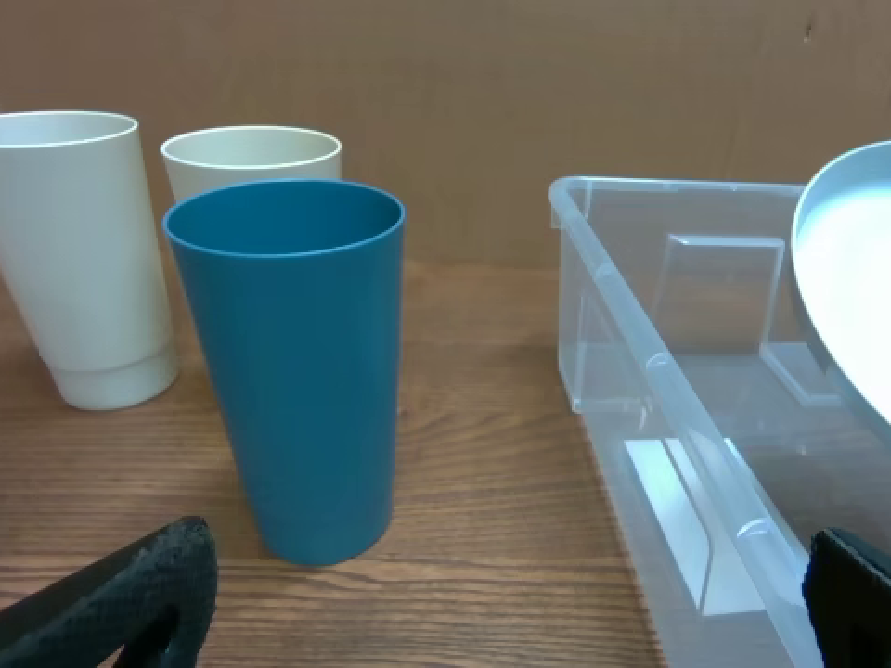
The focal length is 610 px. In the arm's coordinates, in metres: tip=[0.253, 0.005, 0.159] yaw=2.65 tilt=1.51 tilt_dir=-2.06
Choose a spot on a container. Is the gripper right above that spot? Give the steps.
Container: at (719, 388)
Spot straight below the gripper: below the image
Gap right in the image ≈ 0.159 m
Gap up in the image ≈ 0.295 m
Image right, in the arm's axes = (cos(yaw), sin(yaw)) = (cos(2.65), sin(2.65)) = (-0.882, 0.472)
Image up, in the arm's axes = (-sin(yaw), cos(yaw)) = (-0.472, -0.882)
Move = gap right × image right + gap up × image up = 0.159 × (-0.882, 0.472) + 0.295 × (-0.472, -0.882) = (-0.279, -0.185) m
Goal = tip + move = (0.253, 0.005) + (-0.279, -0.185) = (-0.026, -0.180) m
Length of the move = √((-0.279)² + (-0.185)²) = 0.335 m
Lined up (within 0.02 m)? 0.335 ≥ 0.02, so no
